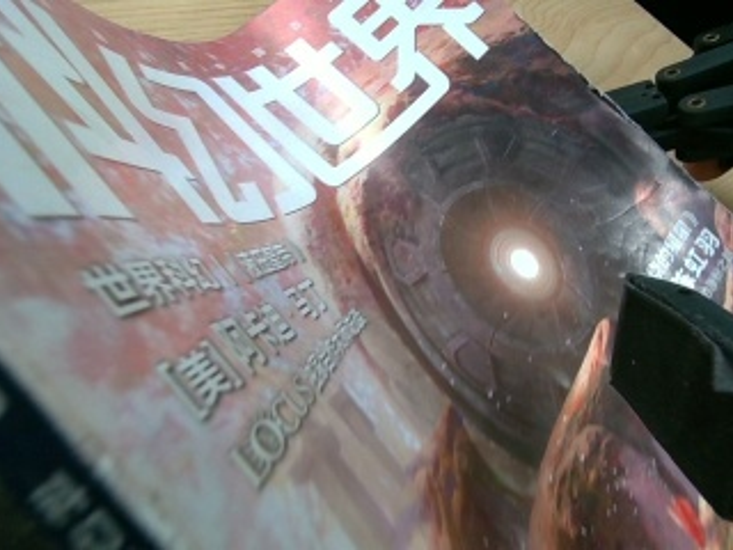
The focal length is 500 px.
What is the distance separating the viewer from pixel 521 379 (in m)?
0.115

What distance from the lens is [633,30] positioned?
0.328m

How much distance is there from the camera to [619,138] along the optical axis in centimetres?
14.6

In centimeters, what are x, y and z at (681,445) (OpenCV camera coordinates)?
(4.6, 2.5, 7.0)

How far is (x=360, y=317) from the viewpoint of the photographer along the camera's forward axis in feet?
0.341

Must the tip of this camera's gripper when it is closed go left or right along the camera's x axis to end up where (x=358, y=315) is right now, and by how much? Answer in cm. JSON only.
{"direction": "left", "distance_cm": 1.8}

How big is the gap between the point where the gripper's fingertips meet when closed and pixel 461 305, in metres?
0.008

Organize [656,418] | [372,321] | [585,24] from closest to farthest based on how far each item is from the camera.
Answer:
[656,418] → [372,321] → [585,24]

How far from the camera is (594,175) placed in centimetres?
14.2

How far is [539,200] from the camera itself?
0.450 ft

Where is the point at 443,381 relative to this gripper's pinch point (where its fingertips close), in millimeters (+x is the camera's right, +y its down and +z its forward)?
(1, 15, -6)

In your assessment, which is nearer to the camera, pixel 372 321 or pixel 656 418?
pixel 656 418

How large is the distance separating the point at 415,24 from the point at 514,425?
0.372 ft

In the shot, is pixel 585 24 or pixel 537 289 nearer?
pixel 537 289

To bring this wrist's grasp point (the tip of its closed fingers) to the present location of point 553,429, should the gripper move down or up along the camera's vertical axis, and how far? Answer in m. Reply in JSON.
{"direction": "down", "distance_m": 0.029}

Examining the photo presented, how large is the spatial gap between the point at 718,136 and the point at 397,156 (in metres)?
0.099

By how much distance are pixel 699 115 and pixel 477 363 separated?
106mm

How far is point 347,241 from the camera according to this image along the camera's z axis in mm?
114

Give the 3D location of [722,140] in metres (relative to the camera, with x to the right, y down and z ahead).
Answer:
(0.108, -0.041, 0.143)

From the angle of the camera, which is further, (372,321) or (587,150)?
(587,150)

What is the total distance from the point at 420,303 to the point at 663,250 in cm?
8.0

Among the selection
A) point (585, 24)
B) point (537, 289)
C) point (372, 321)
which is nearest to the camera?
point (372, 321)

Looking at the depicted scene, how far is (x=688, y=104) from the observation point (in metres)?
0.148

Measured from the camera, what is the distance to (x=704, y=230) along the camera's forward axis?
0.145m

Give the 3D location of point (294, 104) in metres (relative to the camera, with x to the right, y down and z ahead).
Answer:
(-0.019, -0.046, 0.136)

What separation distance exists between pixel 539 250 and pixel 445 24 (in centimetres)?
7.2
